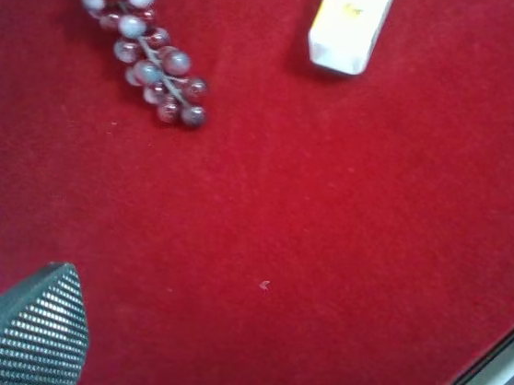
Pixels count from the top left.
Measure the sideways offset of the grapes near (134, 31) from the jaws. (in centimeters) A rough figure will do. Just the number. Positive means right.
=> -12
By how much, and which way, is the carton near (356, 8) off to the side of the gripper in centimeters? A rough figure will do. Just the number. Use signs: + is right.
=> +4
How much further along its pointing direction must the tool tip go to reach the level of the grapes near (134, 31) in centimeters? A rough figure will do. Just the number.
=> 31
